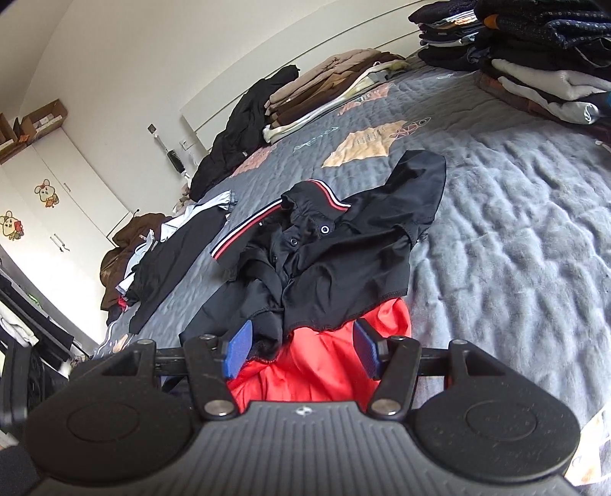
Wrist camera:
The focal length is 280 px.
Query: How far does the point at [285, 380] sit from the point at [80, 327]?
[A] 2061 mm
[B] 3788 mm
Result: [A]
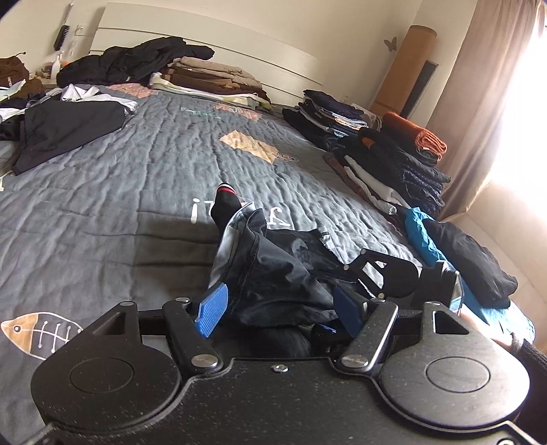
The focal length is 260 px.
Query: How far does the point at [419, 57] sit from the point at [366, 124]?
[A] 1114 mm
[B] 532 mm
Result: [A]
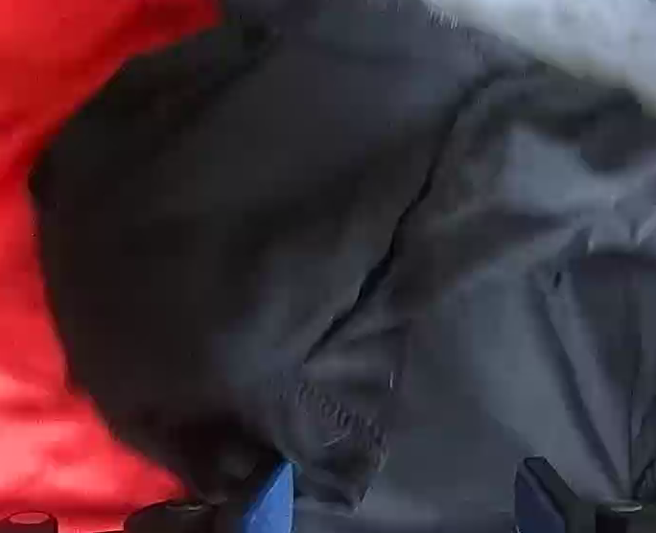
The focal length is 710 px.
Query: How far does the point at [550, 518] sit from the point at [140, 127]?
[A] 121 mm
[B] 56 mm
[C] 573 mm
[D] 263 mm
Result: [A]
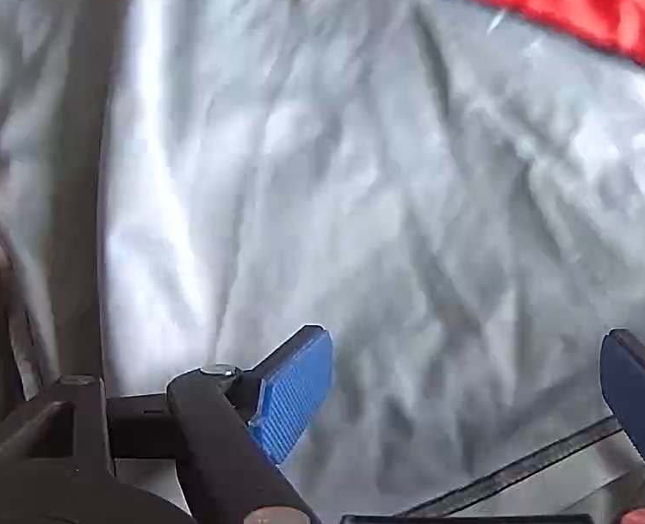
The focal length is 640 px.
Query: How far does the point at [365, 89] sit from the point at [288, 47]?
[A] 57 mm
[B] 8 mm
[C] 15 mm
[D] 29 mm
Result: [D]
